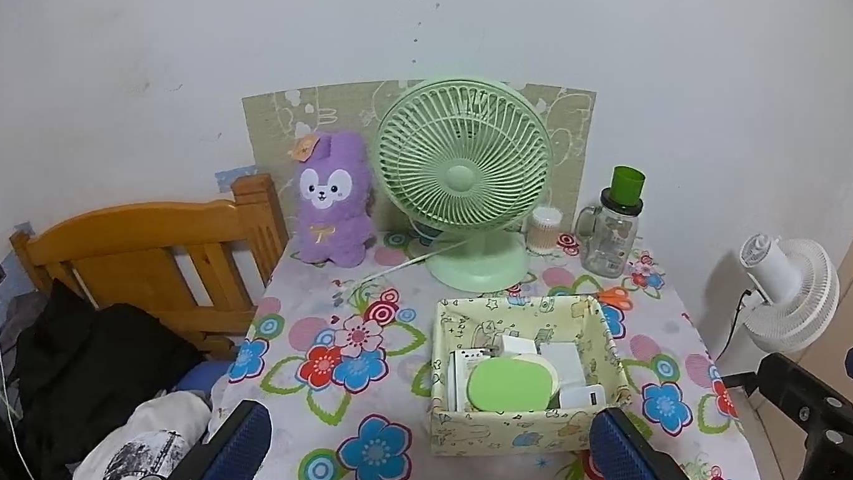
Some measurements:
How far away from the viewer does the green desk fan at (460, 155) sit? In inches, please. 16.2 in.
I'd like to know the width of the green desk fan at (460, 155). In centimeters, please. 21.4 cm.
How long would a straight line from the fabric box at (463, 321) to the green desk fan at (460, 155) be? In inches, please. 7.7 in.
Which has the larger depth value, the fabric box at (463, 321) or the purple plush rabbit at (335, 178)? The purple plush rabbit.
